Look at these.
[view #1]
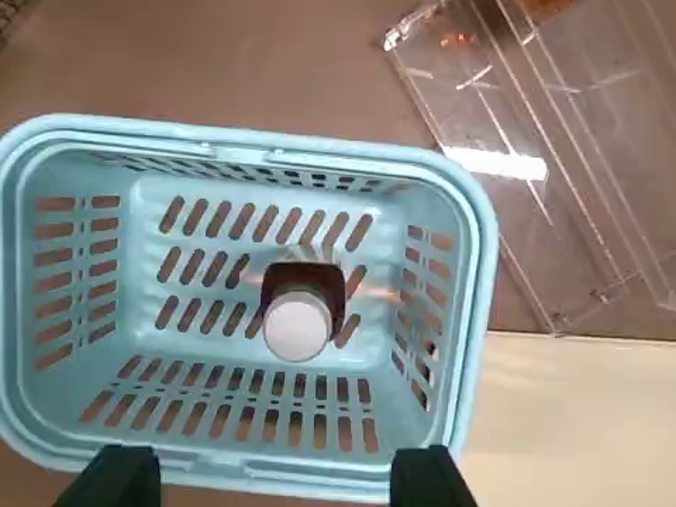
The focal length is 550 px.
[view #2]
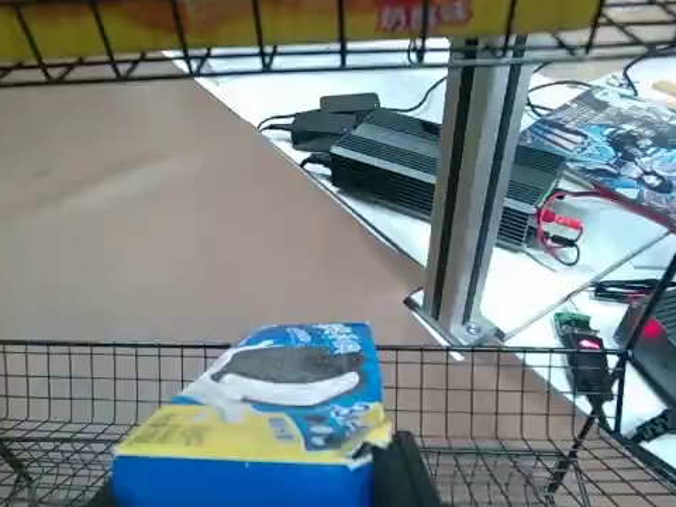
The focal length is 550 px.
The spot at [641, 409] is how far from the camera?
436 mm
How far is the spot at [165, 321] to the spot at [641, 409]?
423 mm
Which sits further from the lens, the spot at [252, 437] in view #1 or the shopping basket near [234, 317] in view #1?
The shopping basket near [234, 317] in view #1
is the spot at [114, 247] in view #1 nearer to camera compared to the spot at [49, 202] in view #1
No
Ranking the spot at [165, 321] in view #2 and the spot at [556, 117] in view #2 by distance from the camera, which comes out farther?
The spot at [556, 117] in view #2
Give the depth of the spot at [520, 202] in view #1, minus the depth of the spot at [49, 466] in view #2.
108 mm
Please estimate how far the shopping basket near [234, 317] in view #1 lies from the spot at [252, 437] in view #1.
157 mm
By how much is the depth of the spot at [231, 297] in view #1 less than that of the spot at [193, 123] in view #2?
308 mm
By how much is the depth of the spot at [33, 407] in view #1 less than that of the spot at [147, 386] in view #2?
108 mm
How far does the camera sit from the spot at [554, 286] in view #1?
522 mm
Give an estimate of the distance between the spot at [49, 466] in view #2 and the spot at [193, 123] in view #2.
553 mm
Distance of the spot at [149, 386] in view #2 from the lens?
464 mm
